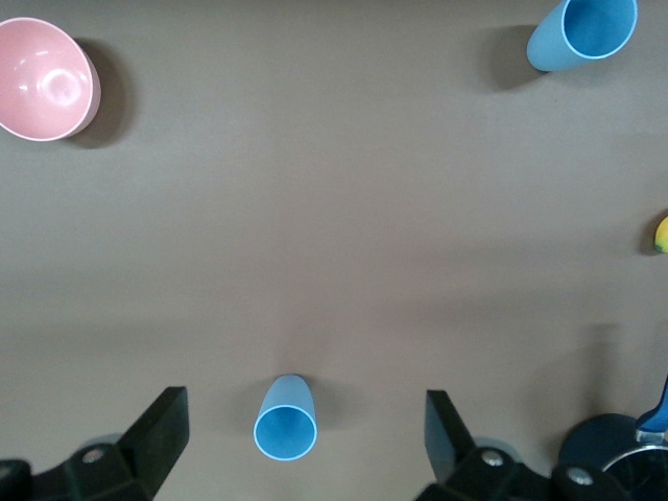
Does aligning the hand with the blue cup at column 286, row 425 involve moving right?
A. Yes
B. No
B.
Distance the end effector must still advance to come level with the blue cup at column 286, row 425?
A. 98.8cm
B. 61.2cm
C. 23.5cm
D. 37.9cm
D.
